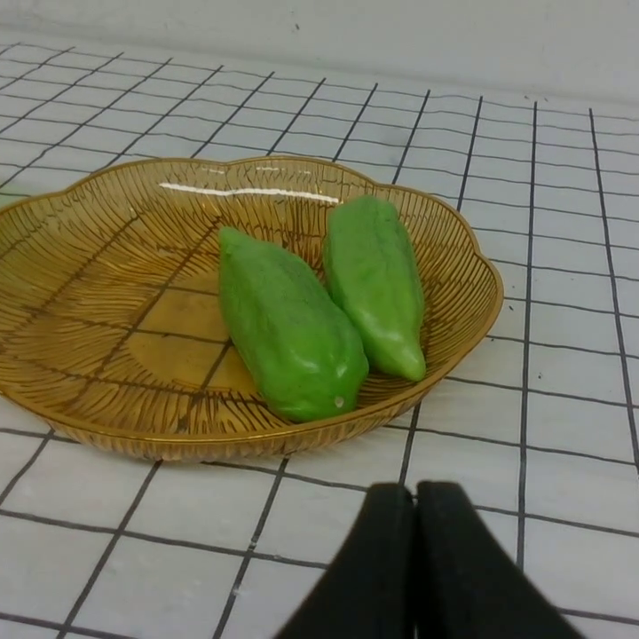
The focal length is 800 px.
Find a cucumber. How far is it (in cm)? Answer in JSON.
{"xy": [295, 335], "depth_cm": 32.2}
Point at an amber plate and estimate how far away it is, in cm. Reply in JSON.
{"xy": [77, 318], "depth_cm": 39.5}
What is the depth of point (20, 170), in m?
0.53
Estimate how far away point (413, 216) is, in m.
0.44
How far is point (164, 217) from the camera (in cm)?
46.6
